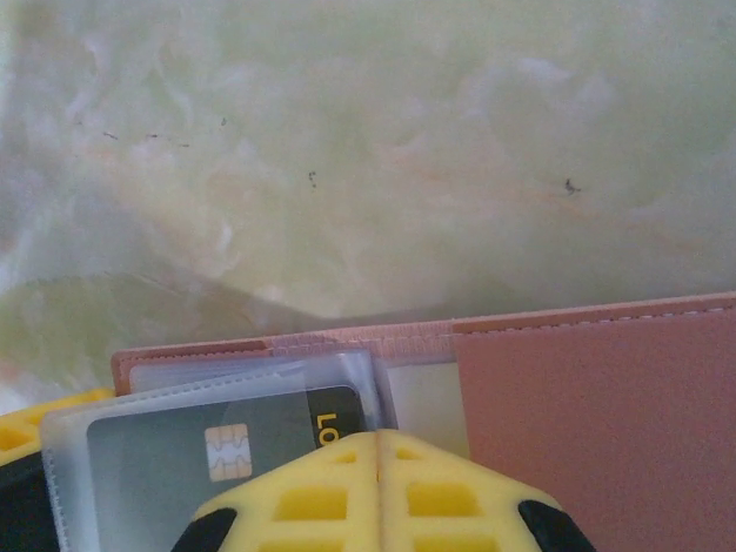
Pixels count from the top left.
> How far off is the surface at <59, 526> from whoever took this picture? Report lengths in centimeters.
10.0 cm
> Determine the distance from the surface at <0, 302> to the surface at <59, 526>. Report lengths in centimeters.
9.4 cm
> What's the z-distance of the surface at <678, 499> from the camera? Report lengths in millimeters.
76 mm
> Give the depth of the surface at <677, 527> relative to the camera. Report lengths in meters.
0.076 m
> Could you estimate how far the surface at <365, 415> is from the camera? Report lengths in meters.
0.095 m
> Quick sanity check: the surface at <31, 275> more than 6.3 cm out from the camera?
yes
